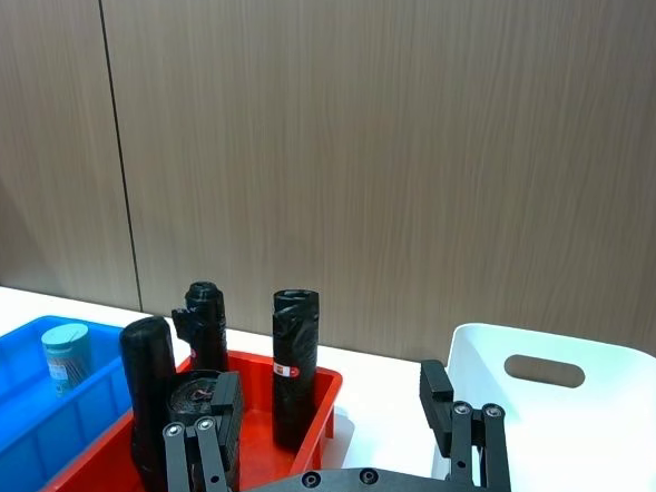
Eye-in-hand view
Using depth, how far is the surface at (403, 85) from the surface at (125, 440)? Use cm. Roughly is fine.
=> 47 centimetres
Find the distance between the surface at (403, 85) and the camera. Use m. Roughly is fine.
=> 0.51 metres
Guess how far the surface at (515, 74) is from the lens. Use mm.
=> 477 millimetres
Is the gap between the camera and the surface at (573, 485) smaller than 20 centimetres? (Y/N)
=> N
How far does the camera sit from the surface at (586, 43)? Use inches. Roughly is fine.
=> 18 inches
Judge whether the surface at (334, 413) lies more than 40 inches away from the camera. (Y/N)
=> N
